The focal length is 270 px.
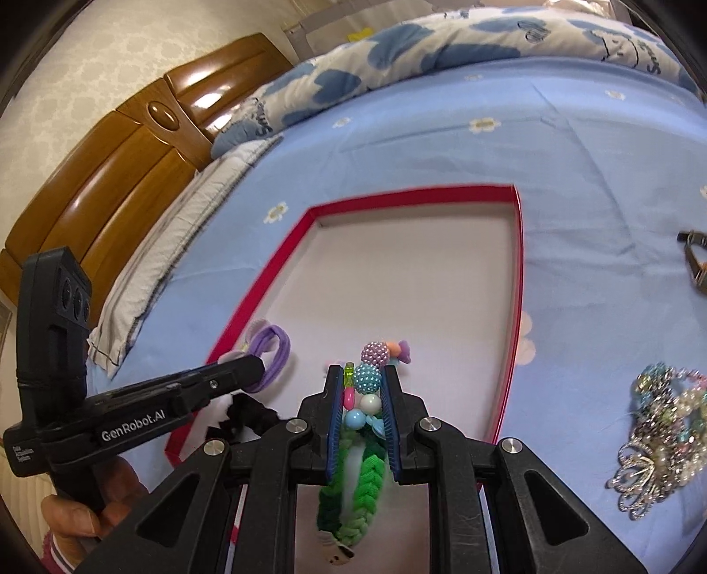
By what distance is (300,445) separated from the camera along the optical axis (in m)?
0.073

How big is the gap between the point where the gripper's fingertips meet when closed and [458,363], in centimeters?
5.8

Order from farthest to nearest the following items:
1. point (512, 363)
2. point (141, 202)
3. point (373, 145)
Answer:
point (141, 202) → point (373, 145) → point (512, 363)

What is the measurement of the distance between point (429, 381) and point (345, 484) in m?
0.075

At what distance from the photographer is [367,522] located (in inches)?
4.18

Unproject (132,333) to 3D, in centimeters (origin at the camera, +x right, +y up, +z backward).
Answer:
(-44.8, -5.9, -39.7)

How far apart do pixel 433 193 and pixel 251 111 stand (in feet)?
2.830

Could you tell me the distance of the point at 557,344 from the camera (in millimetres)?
124

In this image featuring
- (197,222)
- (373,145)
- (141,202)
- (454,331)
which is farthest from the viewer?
(141,202)

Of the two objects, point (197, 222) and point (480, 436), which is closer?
point (480, 436)

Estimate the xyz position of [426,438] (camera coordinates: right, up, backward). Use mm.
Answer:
(20, -40, -72)

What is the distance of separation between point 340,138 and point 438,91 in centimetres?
24.1

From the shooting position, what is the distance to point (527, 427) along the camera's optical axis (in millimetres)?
108

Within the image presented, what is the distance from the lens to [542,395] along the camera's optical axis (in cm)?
11.3

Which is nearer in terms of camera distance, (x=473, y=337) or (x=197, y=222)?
(x=473, y=337)

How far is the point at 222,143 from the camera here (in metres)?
0.749

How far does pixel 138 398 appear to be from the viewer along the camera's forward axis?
8.4 centimetres

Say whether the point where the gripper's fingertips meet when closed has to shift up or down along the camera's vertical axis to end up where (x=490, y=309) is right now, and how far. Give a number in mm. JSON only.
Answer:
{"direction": "up", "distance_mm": 33}

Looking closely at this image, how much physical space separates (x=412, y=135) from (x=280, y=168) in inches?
11.77

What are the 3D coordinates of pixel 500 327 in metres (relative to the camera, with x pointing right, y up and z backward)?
(0.084, -0.014, -0.146)

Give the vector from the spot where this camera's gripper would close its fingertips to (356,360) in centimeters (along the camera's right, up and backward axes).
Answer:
(-0.3, -0.1, -5.0)

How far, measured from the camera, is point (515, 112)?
0.270 m

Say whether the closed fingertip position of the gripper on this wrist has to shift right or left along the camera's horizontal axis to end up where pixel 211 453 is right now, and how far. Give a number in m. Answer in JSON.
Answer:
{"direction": "left", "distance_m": 0.042}

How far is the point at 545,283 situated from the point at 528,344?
0.046m

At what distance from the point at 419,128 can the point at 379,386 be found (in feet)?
1.273

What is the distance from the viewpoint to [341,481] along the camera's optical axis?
116 millimetres
